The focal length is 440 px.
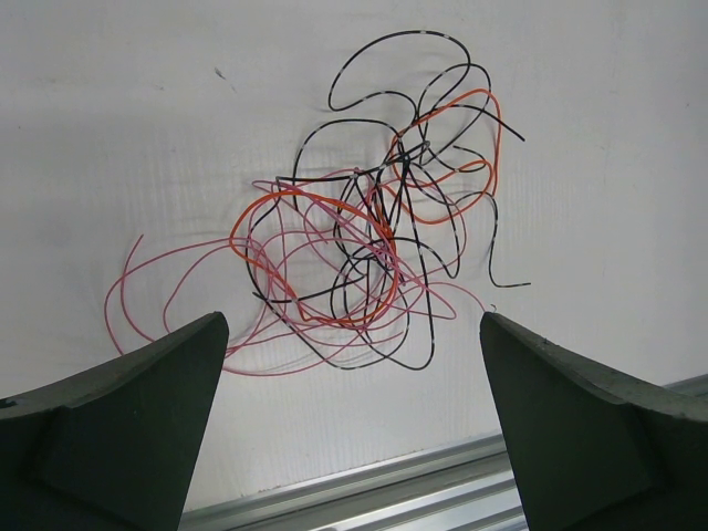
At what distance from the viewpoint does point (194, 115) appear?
0.811 ft

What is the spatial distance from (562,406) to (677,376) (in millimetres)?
440

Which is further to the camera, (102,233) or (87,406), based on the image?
(102,233)

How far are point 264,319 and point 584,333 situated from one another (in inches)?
10.91

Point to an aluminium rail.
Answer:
[443, 487]

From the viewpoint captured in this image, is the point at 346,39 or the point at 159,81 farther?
the point at 346,39

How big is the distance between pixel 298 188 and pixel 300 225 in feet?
0.076

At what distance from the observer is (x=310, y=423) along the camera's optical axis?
30.5 cm

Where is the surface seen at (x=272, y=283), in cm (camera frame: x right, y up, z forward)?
(-4.5, -0.4, 27.9)

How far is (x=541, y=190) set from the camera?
0.329m

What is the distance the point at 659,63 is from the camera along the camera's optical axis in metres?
0.341

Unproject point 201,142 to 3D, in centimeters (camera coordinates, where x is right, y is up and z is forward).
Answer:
(-8.2, 7.9, 25.1)

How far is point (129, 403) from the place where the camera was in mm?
89

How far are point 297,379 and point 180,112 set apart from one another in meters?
0.182

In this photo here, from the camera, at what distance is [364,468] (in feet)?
1.072

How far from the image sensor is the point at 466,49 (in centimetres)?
29.0

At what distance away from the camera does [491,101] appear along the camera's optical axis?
303mm
